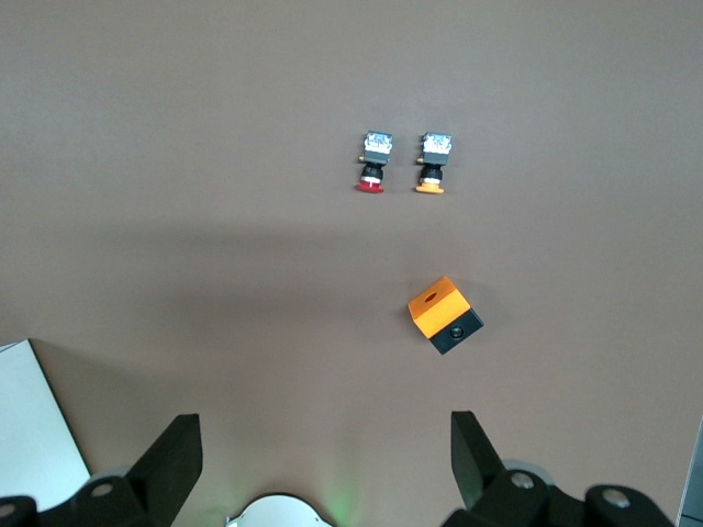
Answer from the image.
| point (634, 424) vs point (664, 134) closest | Point (664, 134). |
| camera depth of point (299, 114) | 58 centimeters. |
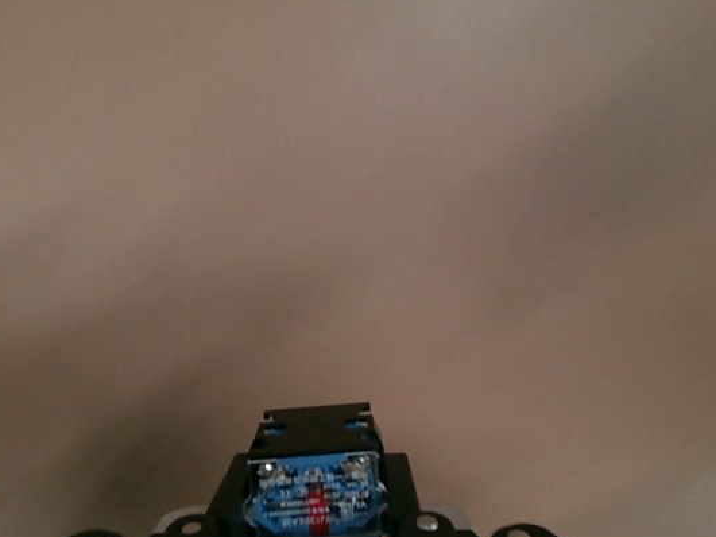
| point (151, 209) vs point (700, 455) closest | Point (151, 209). |
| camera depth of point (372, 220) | 35 centimeters. |
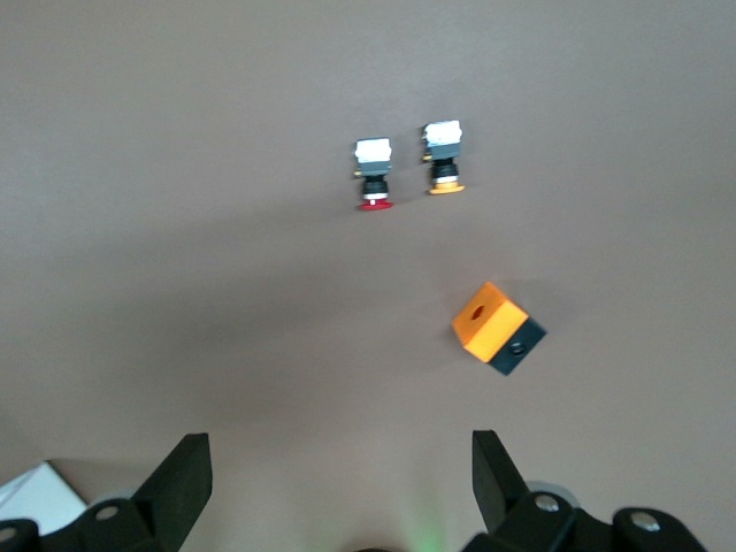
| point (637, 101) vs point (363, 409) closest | Point (637, 101). |
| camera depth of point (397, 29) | 47 centimeters. |
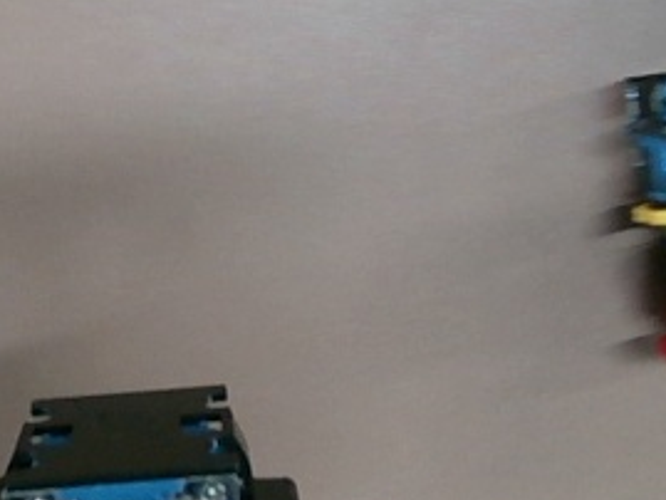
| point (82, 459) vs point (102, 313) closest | Point (82, 459). |
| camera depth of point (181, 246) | 25 centimeters. |
